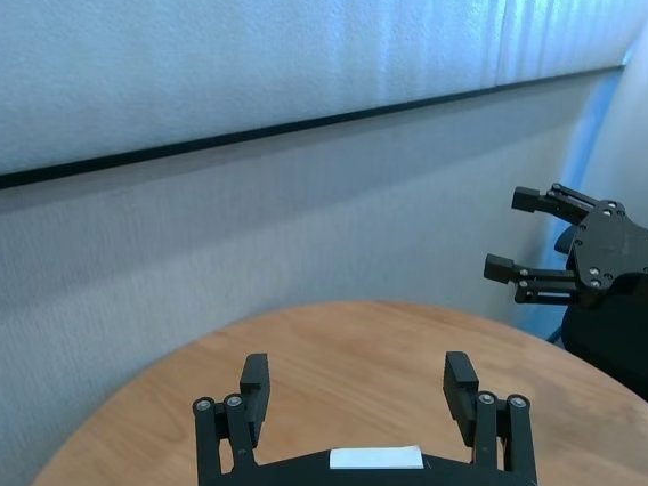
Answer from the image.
> distance camera the spot at pixel [327, 217]
[inches]
25.7
> Point to the tabletop, then give the depth in inches.
[346, 332], 22.2 in
> What's the range from the camera to the spot at pixel [487, 408] in inches?
5.4
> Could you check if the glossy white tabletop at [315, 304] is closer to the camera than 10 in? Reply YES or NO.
No glossy white tabletop in view
